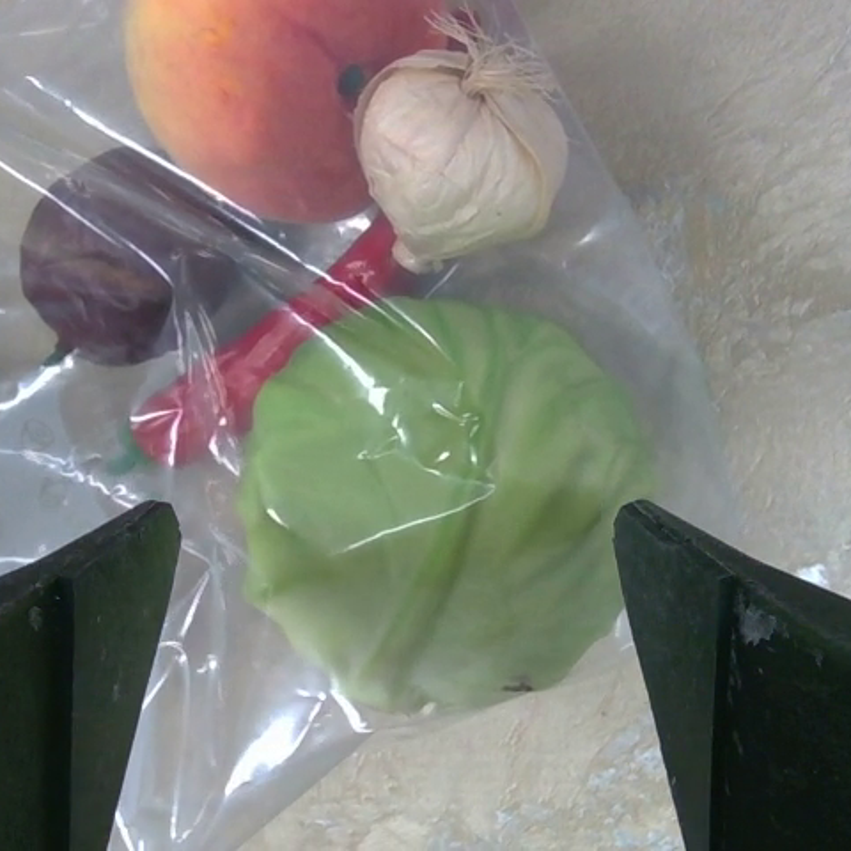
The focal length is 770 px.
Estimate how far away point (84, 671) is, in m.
0.11
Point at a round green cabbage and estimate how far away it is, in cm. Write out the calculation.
Position in the image: (447, 465)
Endpoints: (395, 711), (483, 307)
Span in pixels = √((483 − 395)² + (711 − 307)²) = 413 px
True span ≈ 9.0 cm
Distance from the camera = focal length × true span ÷ span in pixels = 770 × 9.0 ÷ 413 = 16.8 cm
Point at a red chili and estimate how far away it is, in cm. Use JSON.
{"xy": [176, 433], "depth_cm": 23.7}
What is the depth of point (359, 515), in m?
0.16
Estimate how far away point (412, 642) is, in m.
0.16
